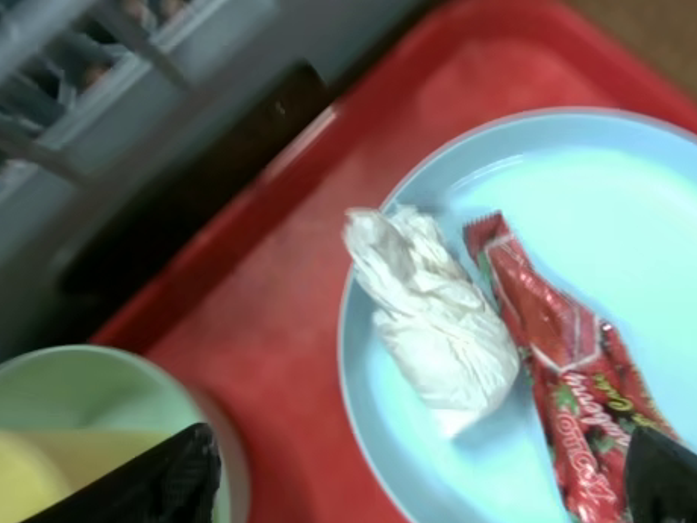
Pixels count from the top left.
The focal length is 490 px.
In standard image coordinates, is the x value of the round pale blue plate near 653,229 greater than half the image width?
yes
Which direction, right or left, do you sweep the red shiny candy wrapper near 593,399 to get it farther from the gripper, as the camera sees it?
right
After mirroring the image top-to-bottom, is the red tray near 232,320 on the left or right side?
left
Which side of the red shiny candy wrapper near 593,399 do I nudge, right or left, so it ends up closer to the middle of the image?
right
